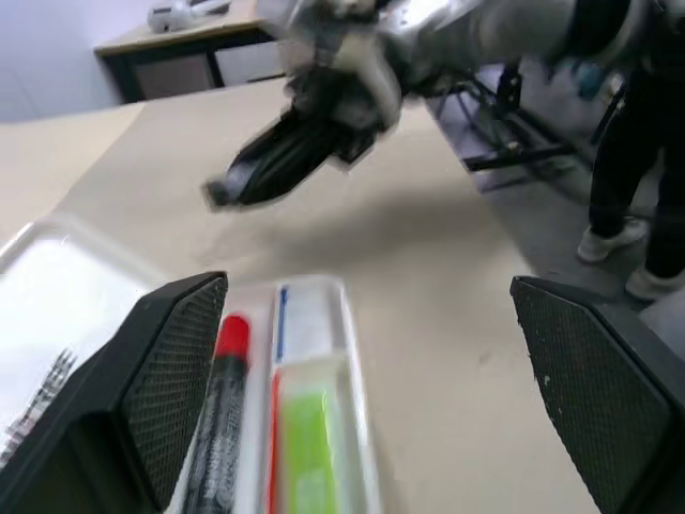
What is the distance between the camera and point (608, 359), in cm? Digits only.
6.7
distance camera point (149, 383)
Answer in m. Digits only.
0.063
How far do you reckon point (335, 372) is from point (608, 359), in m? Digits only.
0.158
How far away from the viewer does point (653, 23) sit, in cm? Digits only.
25.5
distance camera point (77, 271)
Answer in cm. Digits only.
21.8
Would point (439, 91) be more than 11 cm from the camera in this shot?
yes
